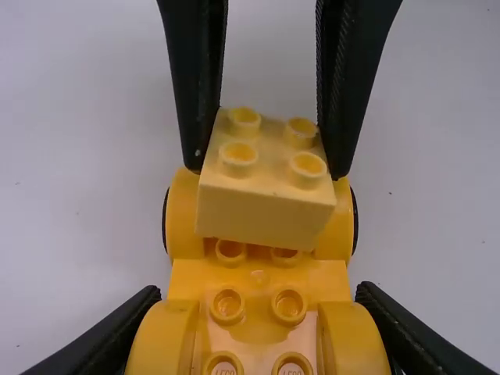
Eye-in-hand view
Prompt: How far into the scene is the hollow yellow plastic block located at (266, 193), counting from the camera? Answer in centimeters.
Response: roughly 7.0 cm

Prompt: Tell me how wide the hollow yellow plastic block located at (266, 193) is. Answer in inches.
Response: roughly 1.2 in

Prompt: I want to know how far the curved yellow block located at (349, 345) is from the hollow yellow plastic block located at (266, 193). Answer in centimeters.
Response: roughly 3.9 cm

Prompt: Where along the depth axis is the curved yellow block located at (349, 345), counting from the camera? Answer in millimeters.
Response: roughly 67 mm

